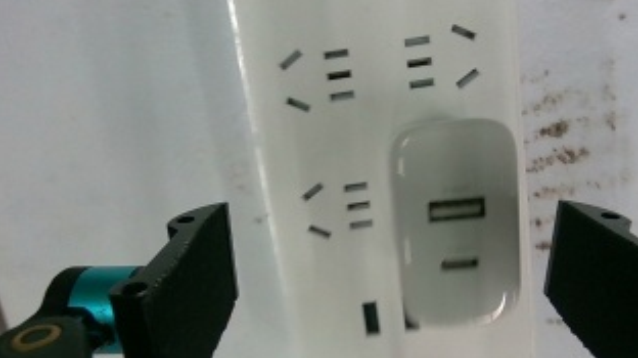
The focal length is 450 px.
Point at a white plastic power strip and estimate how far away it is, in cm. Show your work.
Position in the image: (381, 72)
Edge pixels: (266, 190), (522, 175)
Span in pixels = √((522 − 266)² + (190 − 175)²) = 256 px
Actual span ≈ 8.3 cm
Depth = focal length × actual span ÷ span in pixels = 450 × 8.3 ÷ 256 = 14.6 cm
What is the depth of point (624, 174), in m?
0.17
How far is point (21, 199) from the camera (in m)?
0.18
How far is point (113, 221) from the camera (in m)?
0.18
